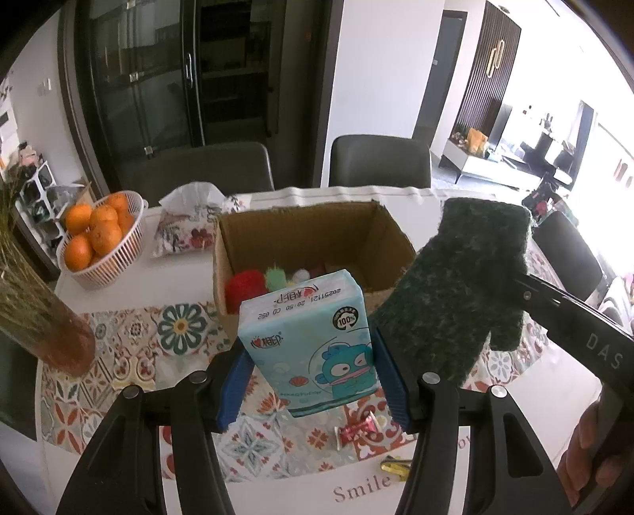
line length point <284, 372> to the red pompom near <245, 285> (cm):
18.6
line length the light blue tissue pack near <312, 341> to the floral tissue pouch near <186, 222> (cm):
41.9
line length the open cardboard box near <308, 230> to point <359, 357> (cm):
26.7
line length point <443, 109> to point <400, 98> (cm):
165.5
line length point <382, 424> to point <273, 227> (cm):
32.1
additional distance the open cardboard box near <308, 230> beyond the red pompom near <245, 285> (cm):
7.9
